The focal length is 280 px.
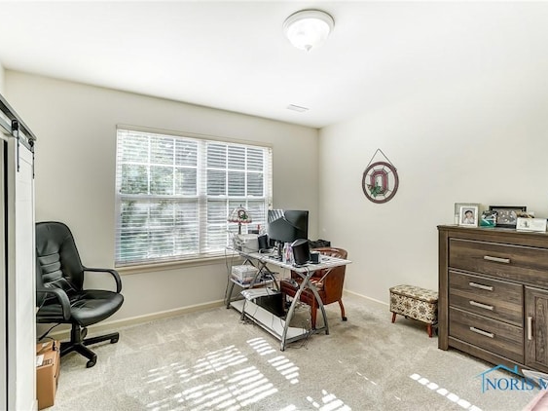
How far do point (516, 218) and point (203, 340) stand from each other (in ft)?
9.99

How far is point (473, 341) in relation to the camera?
7.66 feet

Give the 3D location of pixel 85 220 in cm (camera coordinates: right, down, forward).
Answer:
(-195, 16, 285)

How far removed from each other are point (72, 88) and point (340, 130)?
3351mm

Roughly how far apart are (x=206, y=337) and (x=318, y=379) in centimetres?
121

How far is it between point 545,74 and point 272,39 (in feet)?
7.61

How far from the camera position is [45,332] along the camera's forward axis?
264 cm

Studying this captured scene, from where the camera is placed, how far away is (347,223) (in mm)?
4072

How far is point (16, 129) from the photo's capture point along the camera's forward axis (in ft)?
4.15

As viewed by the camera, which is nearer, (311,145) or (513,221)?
(513,221)

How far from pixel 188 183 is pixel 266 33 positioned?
2.00 metres

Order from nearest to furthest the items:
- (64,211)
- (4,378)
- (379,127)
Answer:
(4,378) → (64,211) → (379,127)

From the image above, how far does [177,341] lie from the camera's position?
269 centimetres

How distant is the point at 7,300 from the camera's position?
1212mm

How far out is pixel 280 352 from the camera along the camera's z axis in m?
2.50

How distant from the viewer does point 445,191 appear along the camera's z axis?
2.99 m

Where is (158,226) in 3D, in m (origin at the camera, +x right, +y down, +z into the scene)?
(-1.37, 0.25, 3.26)

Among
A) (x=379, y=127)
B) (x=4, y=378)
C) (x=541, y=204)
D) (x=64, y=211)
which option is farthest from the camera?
(x=379, y=127)

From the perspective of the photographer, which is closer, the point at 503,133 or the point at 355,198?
the point at 503,133

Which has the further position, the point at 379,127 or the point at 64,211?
the point at 379,127

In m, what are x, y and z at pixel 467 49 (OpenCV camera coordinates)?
(1.55, -1.25, 2.22)

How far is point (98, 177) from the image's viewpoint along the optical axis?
292 centimetres

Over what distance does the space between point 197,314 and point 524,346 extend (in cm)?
309
